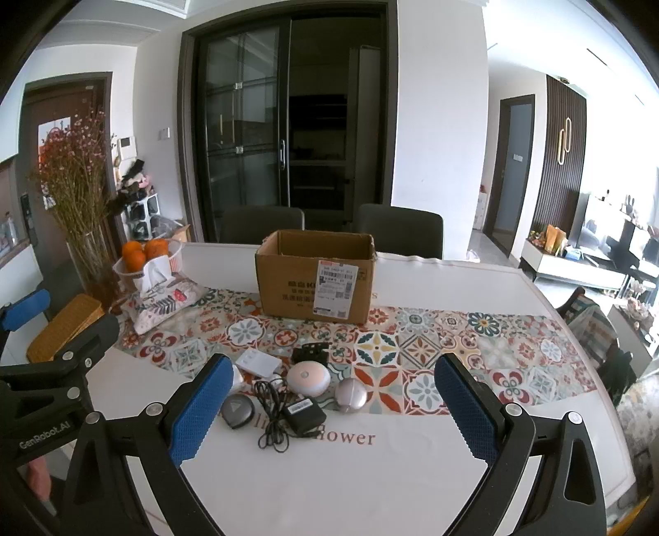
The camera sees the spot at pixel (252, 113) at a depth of 142.5 centimeters.
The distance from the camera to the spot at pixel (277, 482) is 25.9 centimeters.
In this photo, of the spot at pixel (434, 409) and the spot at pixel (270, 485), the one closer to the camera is the spot at pixel (270, 485).
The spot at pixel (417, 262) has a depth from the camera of 80.3 centimeters.
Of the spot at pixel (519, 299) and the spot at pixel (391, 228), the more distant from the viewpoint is the spot at pixel (391, 228).
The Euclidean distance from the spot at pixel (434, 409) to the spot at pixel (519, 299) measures 51.0 centimeters.
